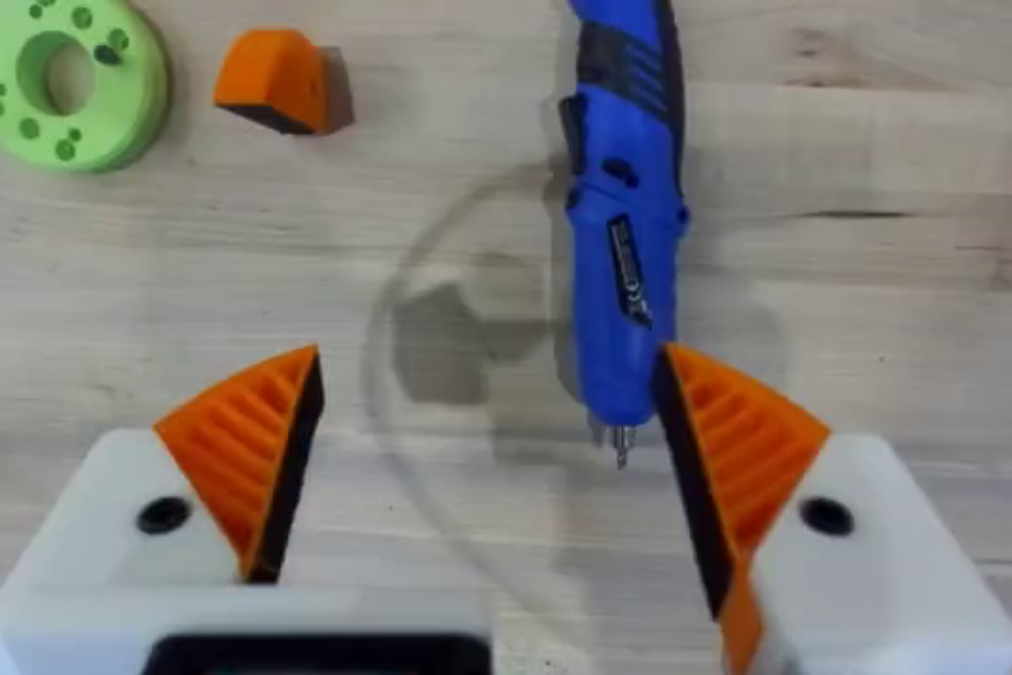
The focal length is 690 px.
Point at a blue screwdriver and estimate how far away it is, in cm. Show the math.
Pixel: (624, 110)
Edges: (574, 235), (686, 230)
Size in pixels = √((686 - 574)² + (235 - 230)²) = 112 px
Actual size ≈ 4.9 cm
Distance = focal length · actual size / size in pixels = 690 · 4.9 / 112 = 30.2 cm
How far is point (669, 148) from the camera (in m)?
0.30
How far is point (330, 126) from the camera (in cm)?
33.8
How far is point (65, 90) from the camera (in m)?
0.34
